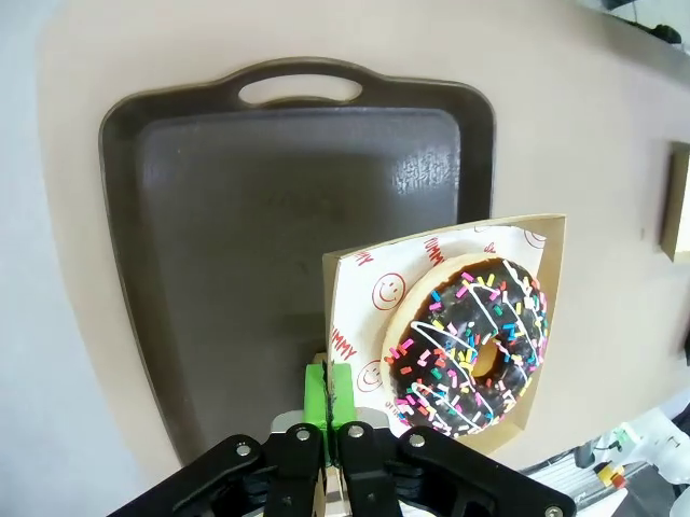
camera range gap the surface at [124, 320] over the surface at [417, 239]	5.6 inches.
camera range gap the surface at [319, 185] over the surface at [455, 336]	5.2 inches.
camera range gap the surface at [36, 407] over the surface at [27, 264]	1.8 inches.
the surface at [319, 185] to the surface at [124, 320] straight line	7.8 inches.
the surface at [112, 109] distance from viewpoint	8.8 inches.
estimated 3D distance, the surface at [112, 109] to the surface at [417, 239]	8.7 inches.
